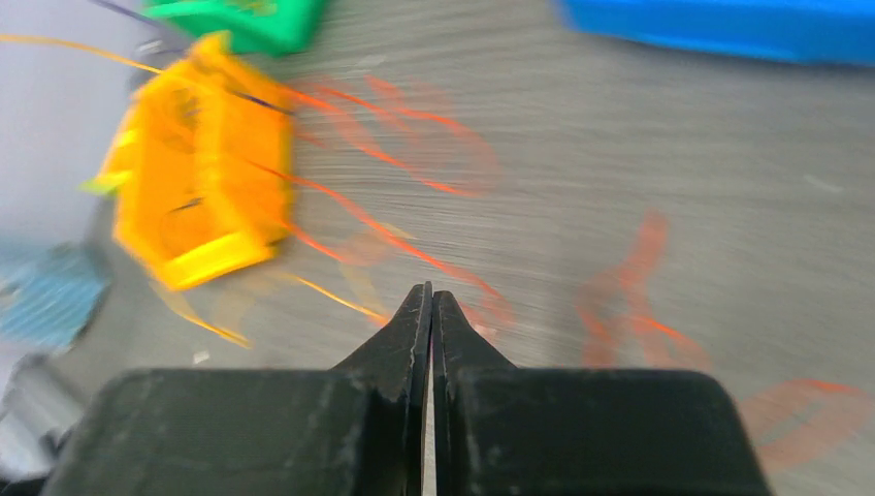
Edge to edge, the yellow bin at pixel (204, 144) spans 7.3 inches.
From the lens, the yellow bin at pixel (204, 144) is about 12.6 inches away.
